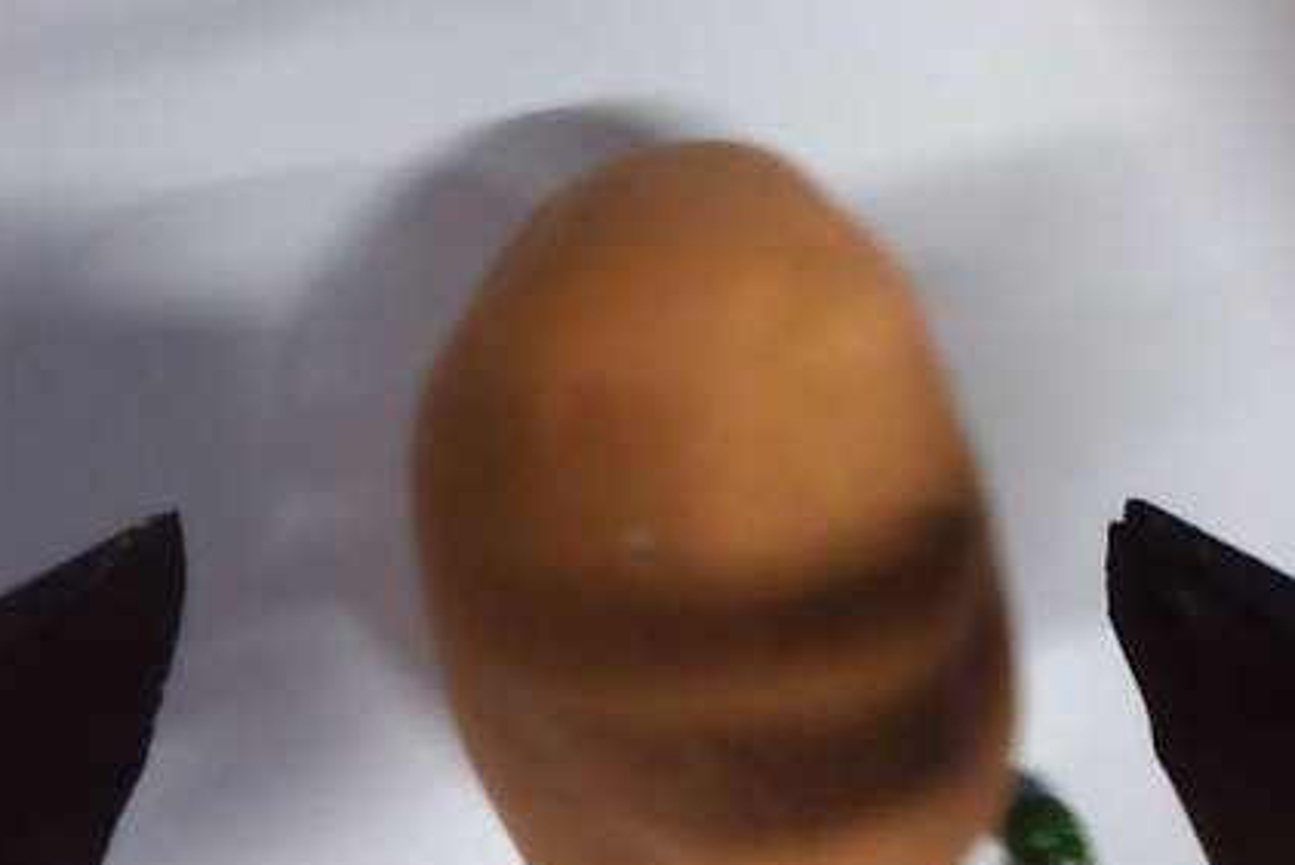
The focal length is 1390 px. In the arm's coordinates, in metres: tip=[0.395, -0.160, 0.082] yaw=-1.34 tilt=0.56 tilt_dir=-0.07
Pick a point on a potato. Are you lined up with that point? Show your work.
Potato: pixel (709, 577)
Going straight down, the gripper lands at: (653, 555)
Error right in the image: about 0.005 m
Error up in the image: about -0.002 m
Image right, in the arm's axes = (cos(yaw), sin(yaw)) = (cos(-1.34), sin(-1.34)) = (0.229, -0.973)
Image up, in the arm's axes = (-sin(yaw), cos(yaw)) = (0.973, 0.229)
Move = error right * image right + error up * image up = 0.005 * (0.229, -0.973) + (-0.002) * (0.973, 0.229) = (-0.001, -0.005) m
Target = tip + move = (0.395, -0.160) + (-0.001, -0.005) = (0.394, -0.165) m
Length of the move = sqrt((-0.001)^2 + (-0.005)^2) = 0.005 m
Lined up (within 0.02 m)? 0.005 < 0.02, so yes
